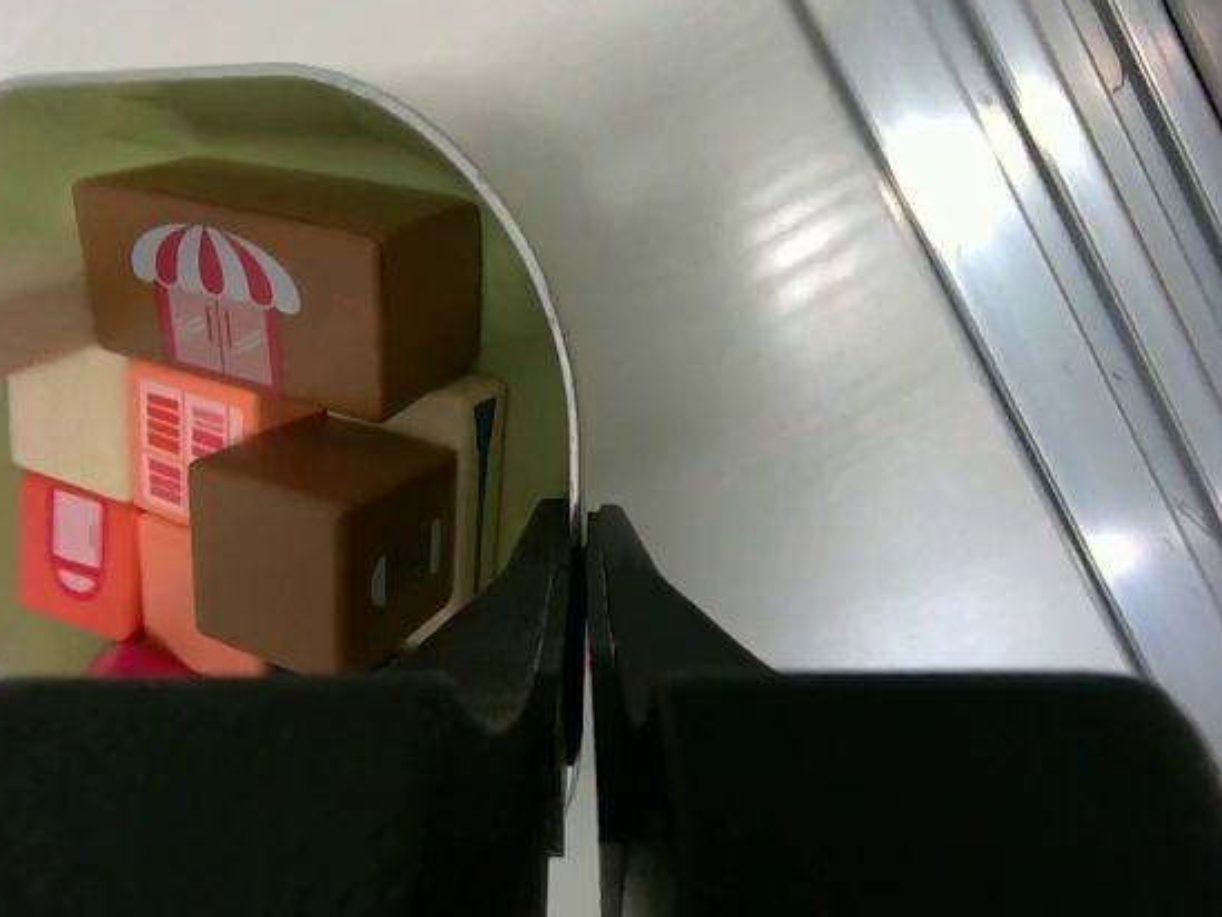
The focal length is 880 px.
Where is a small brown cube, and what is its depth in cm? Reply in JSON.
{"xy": [323, 517], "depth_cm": 12.6}
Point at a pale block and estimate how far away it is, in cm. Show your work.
Position in the image: (72, 399)
Edge pixels: (67, 353), (72, 485)
Apparent size = √((72 - 67)² + (485 - 353)²) = 132 px
True size ≈ 2.4 cm
Distance = focal length × true size / apparent size = 880 × 2.4 / 132 = 16.0 cm
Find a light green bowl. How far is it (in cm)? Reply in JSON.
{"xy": [3, 170], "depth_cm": 15.9}
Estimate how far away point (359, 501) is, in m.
0.129
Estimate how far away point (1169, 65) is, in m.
0.172
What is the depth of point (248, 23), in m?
0.184
